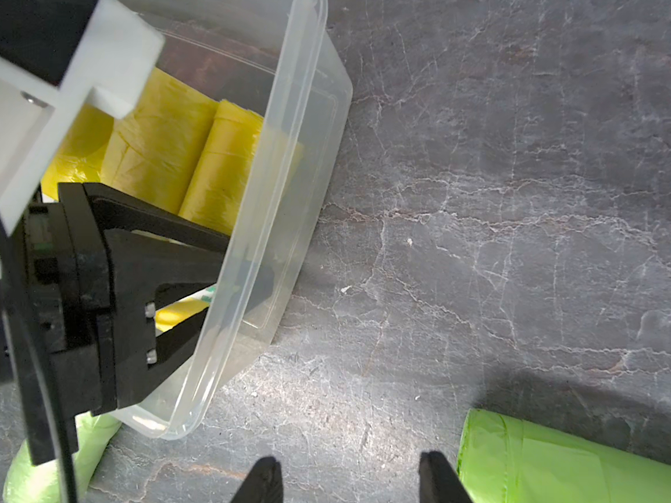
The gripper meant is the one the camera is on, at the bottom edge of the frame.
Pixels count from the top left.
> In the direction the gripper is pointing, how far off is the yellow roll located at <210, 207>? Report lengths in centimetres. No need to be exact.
Along where the gripper points, the separation between its tips and the yellow roll located at <210, 207> is 15cm.
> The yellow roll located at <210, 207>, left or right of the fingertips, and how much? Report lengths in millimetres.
The left/right displacement of the yellow roll located at <210, 207> relative to the tool tip is 81mm to the left.
